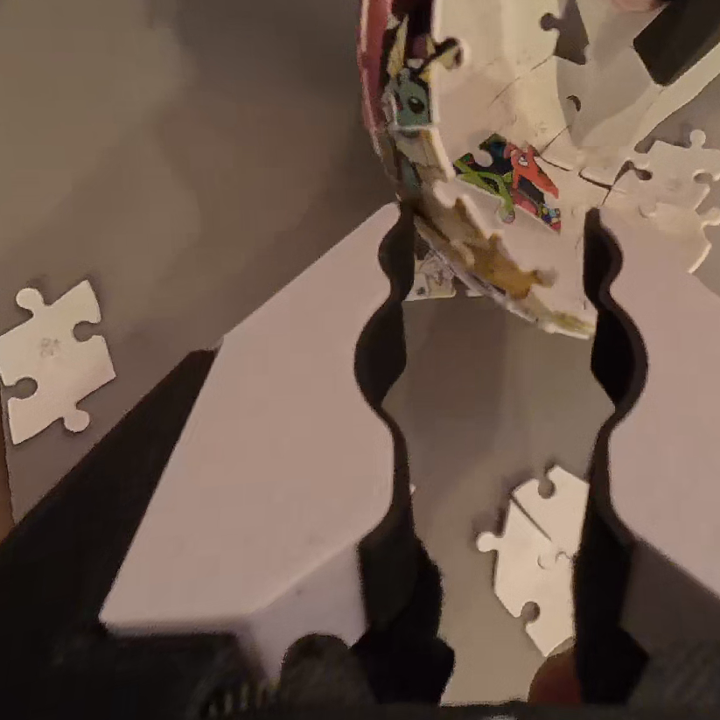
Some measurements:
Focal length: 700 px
1. Please tell me the depth of pixel (269, 688) as seen from the camera.
7.3 centimeters
2. Need depth of pixel (541, 502) from the camera.
20.7 centimeters
3. What's the depth to the half-built puzzle ball located at (483, 59)?
16.8 centimeters
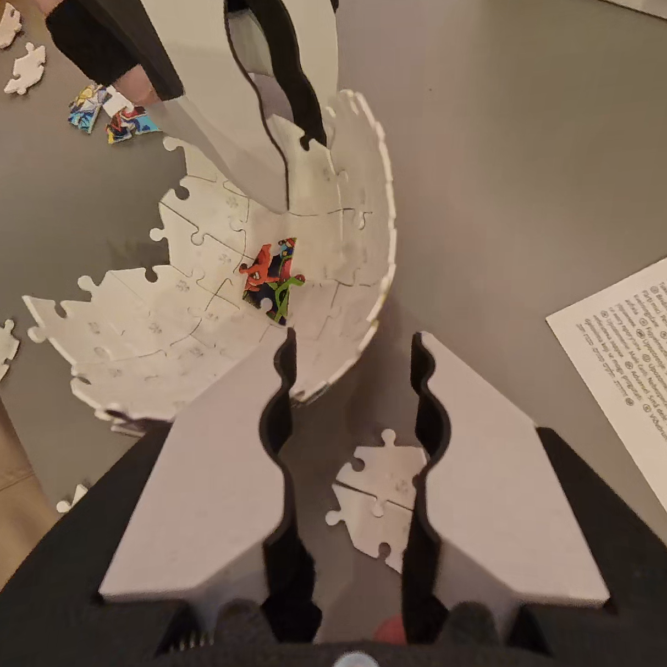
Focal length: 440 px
4. Please tell me the depth of the grey table located at (541, 169) as seen from the camera.
19.3 centimeters
5. Need depth of pixel (384, 578) from the camera.
16.0 centimeters
6. What's the depth to pixel (300, 562)?
17.2 centimeters
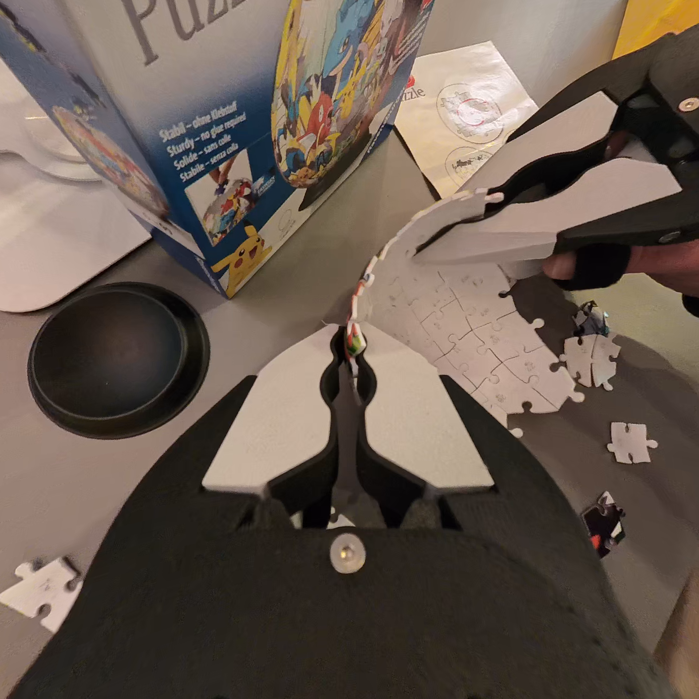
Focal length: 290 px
7. Please tell me the depth of the puzzle box located at (226, 132) as seen from the camera.
10.2 centimeters
8. Need depth of the partly built curved puzzle shell located at (473, 332) from the camera.
18.3 centimeters
9. What's the depth to the instruction sheet located at (465, 113)?
25.7 centimeters
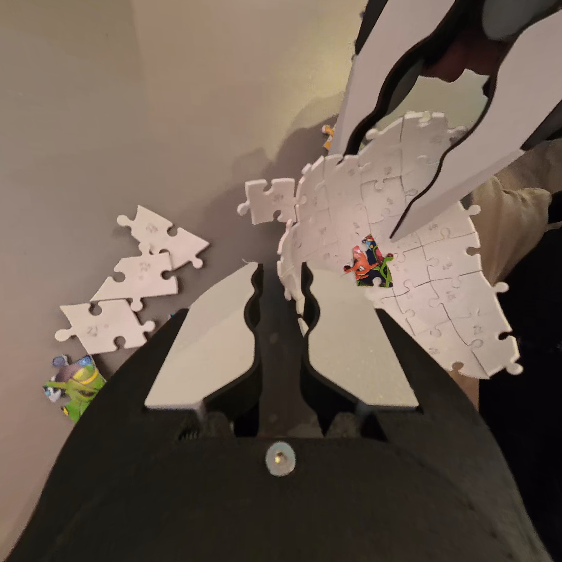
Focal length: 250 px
10. Please tell me the depth of pixel (25, 191) as seen from the camera.
12.2 centimeters
11. Need depth of the half-built puzzle ball located at (436, 293) from the camera.
15.8 centimeters
12. What's the depth to pixel (215, 218)?
15.3 centimeters
